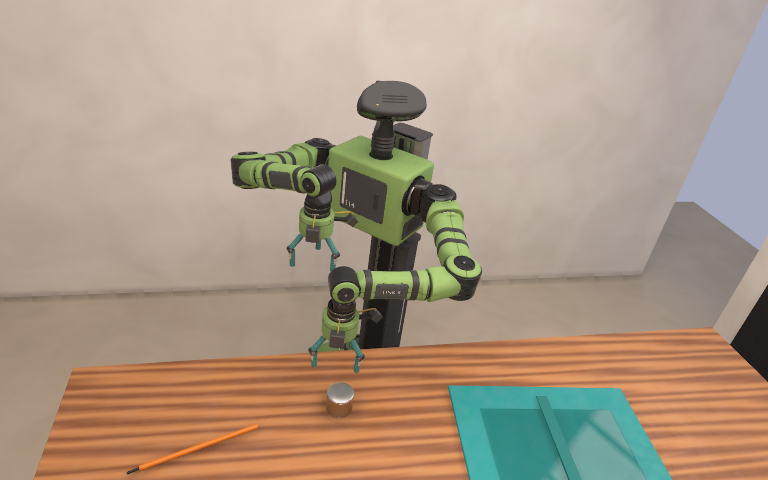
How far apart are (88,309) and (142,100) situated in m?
1.080

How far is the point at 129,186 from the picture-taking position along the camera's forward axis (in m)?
2.443

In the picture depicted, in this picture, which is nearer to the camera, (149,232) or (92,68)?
(92,68)

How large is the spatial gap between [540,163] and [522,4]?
2.671 feet

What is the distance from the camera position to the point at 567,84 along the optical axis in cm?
260.3

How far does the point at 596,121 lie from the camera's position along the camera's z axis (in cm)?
275.2

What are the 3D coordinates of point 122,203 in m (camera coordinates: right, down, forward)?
(-1.200, -0.167, 2.481)

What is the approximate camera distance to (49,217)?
2447 mm

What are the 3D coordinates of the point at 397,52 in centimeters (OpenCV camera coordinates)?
(5.9, -81.6, 235.2)

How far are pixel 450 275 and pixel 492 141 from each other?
163.0 centimetres

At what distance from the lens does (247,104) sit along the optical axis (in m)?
2.346

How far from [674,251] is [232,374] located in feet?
11.073

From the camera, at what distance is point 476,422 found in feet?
4.476

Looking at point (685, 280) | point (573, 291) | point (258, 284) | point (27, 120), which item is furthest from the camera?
point (685, 280)

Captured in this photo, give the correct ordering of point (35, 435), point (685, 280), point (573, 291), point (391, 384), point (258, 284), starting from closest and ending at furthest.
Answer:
point (391, 384) → point (35, 435) → point (258, 284) → point (573, 291) → point (685, 280)

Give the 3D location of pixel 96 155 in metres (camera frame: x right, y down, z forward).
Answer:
(-1.242, -0.365, 2.336)

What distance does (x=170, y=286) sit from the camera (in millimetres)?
2783

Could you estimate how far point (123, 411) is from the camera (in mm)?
1282

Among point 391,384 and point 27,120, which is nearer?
point 391,384

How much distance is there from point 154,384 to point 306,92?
4.750 ft

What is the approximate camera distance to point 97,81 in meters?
2.173

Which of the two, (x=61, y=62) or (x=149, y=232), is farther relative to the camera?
(x=149, y=232)

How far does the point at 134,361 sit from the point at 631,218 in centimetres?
275.0
